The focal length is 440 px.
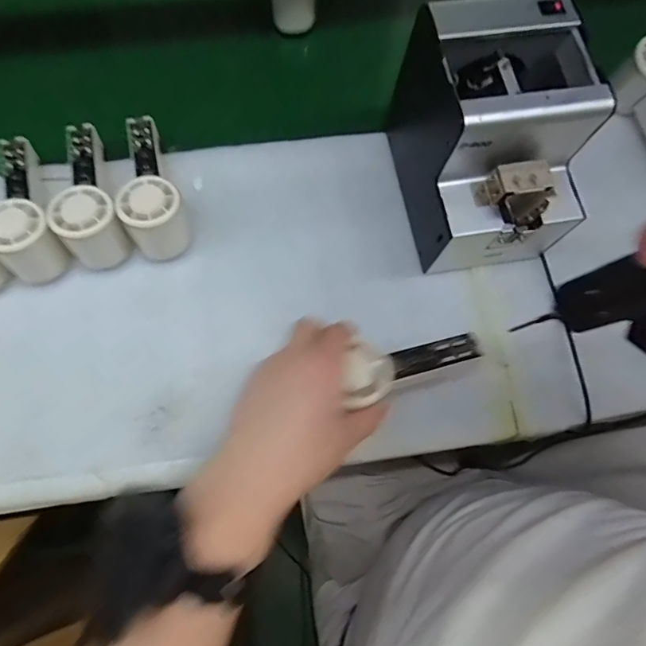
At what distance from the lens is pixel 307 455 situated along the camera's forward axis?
26.7 centimetres

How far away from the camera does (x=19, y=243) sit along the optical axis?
378 mm

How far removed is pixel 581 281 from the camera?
26.0 cm

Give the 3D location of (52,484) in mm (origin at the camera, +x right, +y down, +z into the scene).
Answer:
(-239, 142, 372)

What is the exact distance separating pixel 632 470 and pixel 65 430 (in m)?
0.69

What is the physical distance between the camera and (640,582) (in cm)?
24.3

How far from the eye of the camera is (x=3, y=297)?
16.63 inches

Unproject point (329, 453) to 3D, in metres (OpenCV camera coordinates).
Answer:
(0.004, 0.083, 0.274)

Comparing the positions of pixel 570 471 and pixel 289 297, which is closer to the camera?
pixel 289 297

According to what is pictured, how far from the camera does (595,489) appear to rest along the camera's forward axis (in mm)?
610

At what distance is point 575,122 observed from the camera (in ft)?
1.21

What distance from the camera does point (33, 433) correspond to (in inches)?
15.23

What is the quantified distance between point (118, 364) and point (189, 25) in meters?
0.54

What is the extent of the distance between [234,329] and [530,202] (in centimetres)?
28.6

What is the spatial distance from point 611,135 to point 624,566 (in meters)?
0.49

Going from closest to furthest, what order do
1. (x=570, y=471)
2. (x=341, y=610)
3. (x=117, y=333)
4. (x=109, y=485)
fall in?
1. (x=109, y=485)
2. (x=117, y=333)
3. (x=341, y=610)
4. (x=570, y=471)

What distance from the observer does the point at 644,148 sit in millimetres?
525

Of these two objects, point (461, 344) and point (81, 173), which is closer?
point (461, 344)

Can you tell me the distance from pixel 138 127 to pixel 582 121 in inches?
15.92

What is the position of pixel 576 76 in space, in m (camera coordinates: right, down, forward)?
(0.205, -0.199, 0.382)

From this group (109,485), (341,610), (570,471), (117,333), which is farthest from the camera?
(570,471)

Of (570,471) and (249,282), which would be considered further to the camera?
(570,471)

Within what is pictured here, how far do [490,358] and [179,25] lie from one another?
0.65 metres
